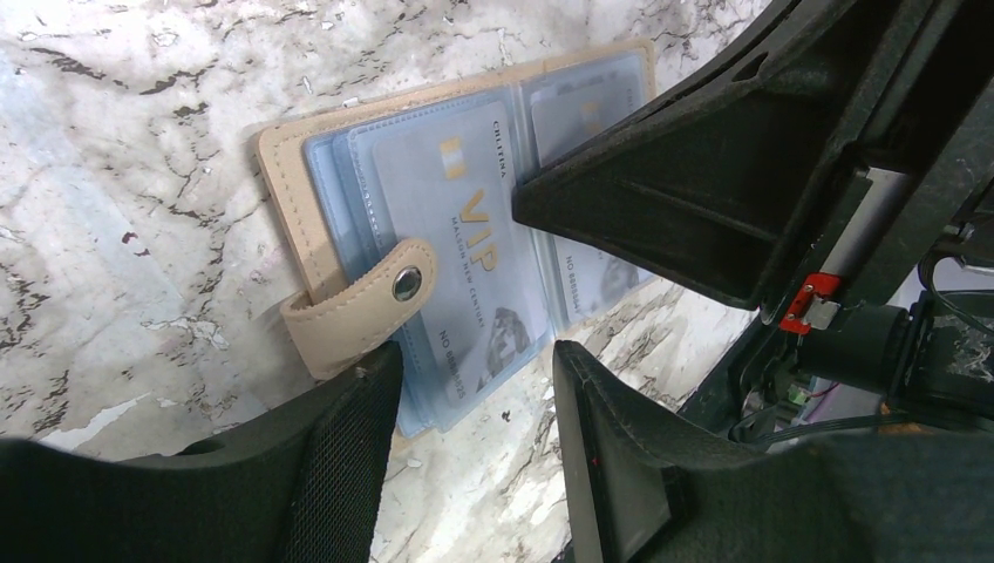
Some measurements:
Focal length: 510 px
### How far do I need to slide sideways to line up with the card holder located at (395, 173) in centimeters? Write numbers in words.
Two centimetres left.

